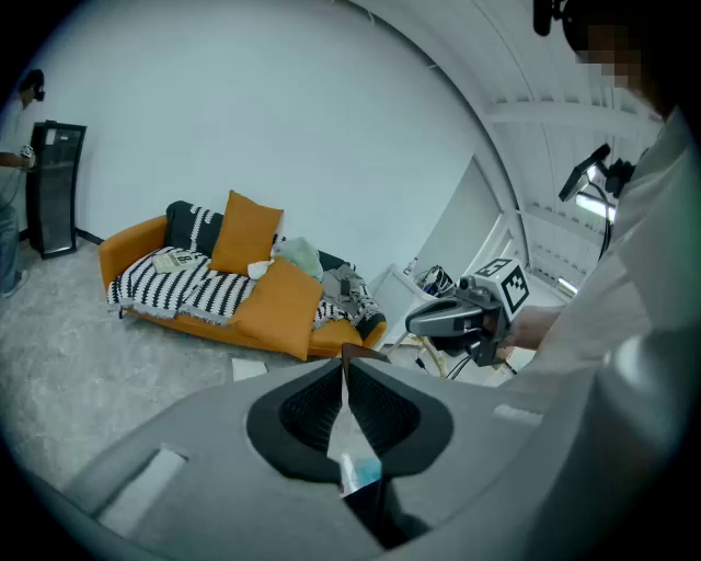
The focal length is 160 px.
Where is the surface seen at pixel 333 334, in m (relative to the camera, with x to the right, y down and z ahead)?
(-0.109, 0.351, 1.006)

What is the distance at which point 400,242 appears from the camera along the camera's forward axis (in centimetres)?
155.5

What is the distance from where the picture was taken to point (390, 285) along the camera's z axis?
1643 millimetres

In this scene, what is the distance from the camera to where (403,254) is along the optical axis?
5.376 feet

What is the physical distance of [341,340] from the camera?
1002 mm

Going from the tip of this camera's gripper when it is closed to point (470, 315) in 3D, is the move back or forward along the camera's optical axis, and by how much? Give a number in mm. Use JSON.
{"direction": "forward", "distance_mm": 86}

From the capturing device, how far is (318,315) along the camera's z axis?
1.047 meters

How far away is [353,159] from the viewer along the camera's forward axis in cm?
106.3

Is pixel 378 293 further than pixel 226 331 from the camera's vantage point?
Yes

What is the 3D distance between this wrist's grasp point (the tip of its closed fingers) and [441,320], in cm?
15.0

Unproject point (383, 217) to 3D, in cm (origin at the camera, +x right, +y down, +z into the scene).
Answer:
(28.8, -53.7, 137.5)

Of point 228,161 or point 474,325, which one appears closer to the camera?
point 474,325

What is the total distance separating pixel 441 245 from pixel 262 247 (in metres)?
1.930

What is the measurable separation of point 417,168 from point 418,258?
0.956 metres

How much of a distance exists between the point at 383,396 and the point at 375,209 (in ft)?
4.627

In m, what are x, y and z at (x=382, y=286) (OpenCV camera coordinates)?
(0.335, 0.079, 1.711)

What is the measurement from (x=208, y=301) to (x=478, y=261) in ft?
10.906

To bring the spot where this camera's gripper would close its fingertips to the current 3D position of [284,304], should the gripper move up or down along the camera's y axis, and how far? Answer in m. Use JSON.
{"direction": "down", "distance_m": 0.077}

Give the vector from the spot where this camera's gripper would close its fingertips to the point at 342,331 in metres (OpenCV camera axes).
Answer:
(-0.065, 0.299, 0.968)

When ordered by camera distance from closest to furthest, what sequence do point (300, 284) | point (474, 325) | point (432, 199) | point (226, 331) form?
point (474, 325)
point (226, 331)
point (300, 284)
point (432, 199)

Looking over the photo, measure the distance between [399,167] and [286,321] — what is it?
140.6 centimetres

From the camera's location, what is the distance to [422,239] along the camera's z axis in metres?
1.620

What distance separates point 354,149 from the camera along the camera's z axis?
1.027 meters

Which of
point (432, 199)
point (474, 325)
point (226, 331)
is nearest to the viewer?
point (474, 325)

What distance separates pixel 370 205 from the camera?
128.4 cm

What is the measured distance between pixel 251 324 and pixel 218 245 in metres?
0.570

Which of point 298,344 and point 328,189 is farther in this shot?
point 328,189
